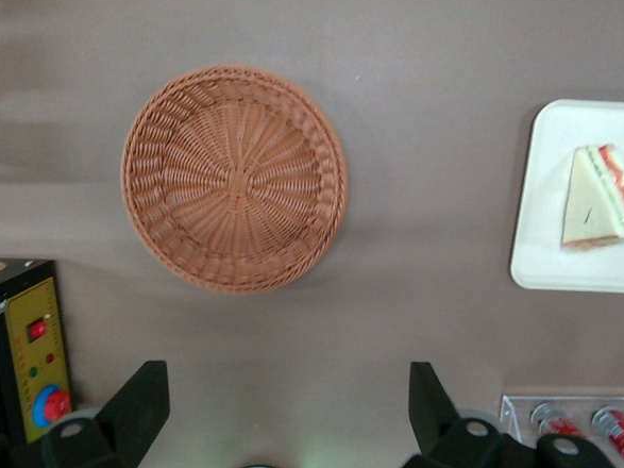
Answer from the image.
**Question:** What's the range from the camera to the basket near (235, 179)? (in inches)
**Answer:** About 22.4 inches.

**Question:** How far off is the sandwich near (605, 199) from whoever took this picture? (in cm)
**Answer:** About 50.4 centimetres.

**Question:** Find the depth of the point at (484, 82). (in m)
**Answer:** About 0.544 metres.

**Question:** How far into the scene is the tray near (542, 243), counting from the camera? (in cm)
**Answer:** About 58.8 centimetres.

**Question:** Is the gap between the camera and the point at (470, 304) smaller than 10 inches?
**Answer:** No.

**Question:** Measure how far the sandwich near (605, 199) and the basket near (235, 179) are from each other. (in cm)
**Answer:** About 47.8 centimetres.

